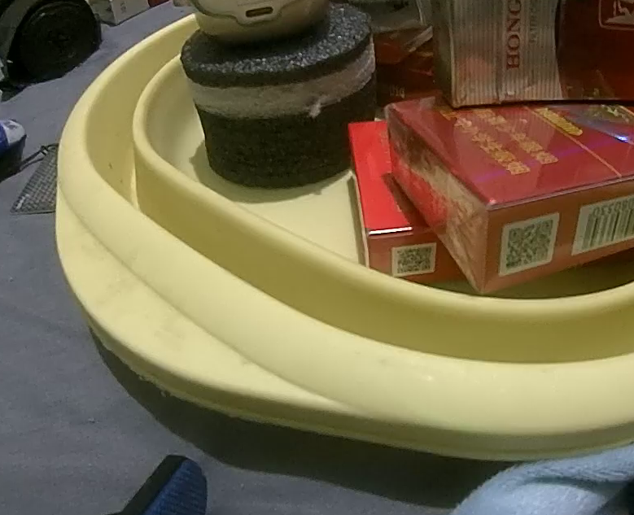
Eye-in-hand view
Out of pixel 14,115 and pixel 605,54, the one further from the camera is pixel 14,115.
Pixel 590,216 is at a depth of 9 cm.
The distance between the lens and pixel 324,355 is 8 cm.
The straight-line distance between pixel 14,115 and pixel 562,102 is 28 cm.
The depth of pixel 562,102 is 10 cm.
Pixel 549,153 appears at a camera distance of 9 cm.
